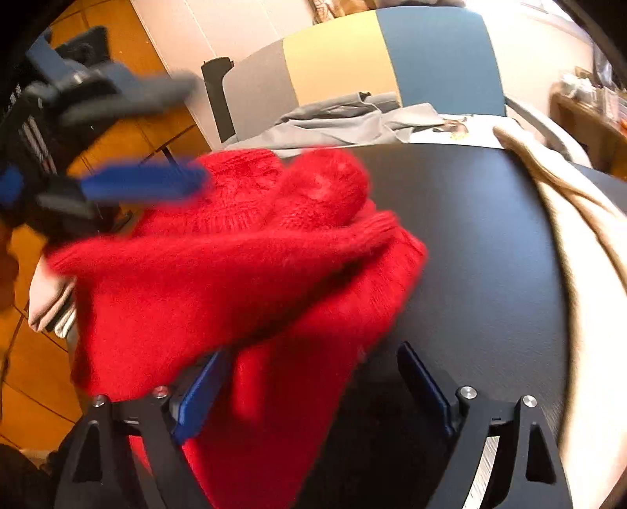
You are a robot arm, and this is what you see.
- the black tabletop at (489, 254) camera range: 13.6cm
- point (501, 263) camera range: 12.8cm
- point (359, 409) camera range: 10.9cm
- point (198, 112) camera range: 120.9cm
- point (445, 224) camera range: 17.0cm
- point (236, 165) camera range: 16.6cm
